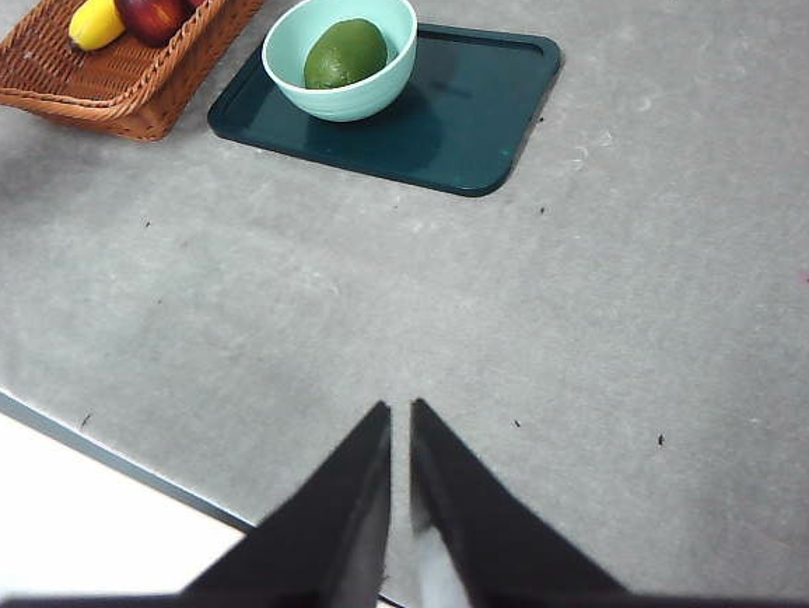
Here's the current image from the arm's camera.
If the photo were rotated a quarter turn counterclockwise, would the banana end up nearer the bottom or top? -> bottom
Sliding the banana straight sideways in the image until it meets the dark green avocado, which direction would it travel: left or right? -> right
